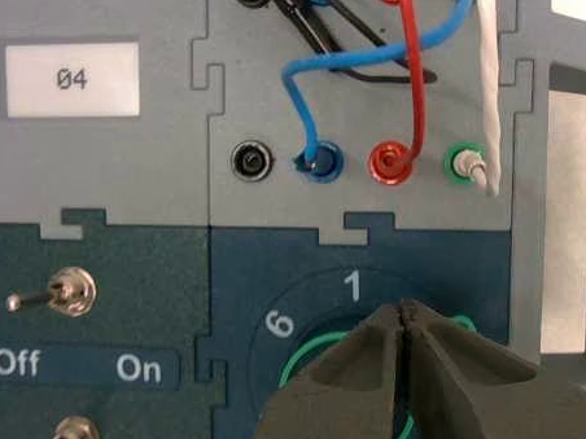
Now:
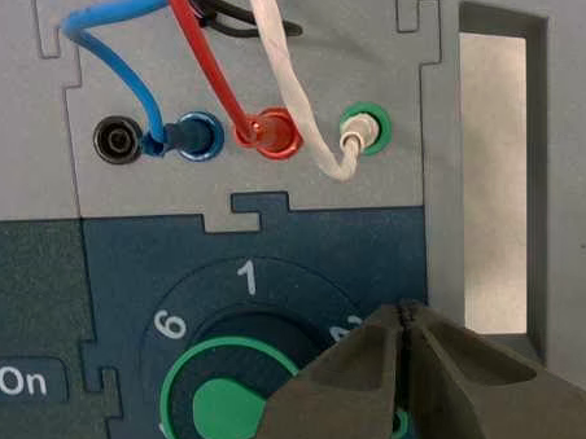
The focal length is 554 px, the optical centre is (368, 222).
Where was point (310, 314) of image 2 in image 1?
hidden
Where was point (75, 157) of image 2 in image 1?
[212, 173]
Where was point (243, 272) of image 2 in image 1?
[349, 281]
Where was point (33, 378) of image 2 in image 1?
[149, 366]
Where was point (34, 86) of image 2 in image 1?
[182, 112]
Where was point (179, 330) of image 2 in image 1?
[287, 329]
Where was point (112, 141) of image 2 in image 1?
[245, 162]
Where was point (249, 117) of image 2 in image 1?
[368, 148]
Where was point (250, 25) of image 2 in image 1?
[381, 72]
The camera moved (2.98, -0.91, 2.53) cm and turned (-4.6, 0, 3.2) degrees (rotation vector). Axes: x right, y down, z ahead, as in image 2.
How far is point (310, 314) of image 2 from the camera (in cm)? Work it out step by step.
Match in image 1: hidden, so can't triangulate
Depth by eye ~ 15.6 cm
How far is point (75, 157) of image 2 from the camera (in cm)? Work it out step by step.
Match in image 1: (212, 173)
Lens distortion: small
Without the rotation = (212, 173) rotated by (4.6, 0, -3.2) degrees = (207, 137)
Disparity in x = 207 - 75 = 132 px
Pixels from centre = 207 - 368 = -161 px
Depth = (focal length * move right - pixels from centre * move ahead) / disparity = (554 * 2.98 - (-161) * 2.53) / 132 = (1650.92 - (-407.33)) / 132 = 2058.25 / 132 = 15.6 cm
